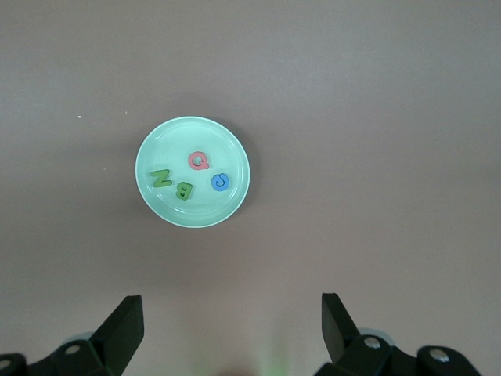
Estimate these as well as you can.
1. remaining gripper advance to the pale green plate at <157, 141>?
roughly 0.378 m
2. As seen by the hand camera, should the hand move up or down to line up on the pale green plate at <157, 141>?
up
3. How far do the fingertips need to slide left or right to match up with the pale green plate at <157, 141>?
left 0.150 m
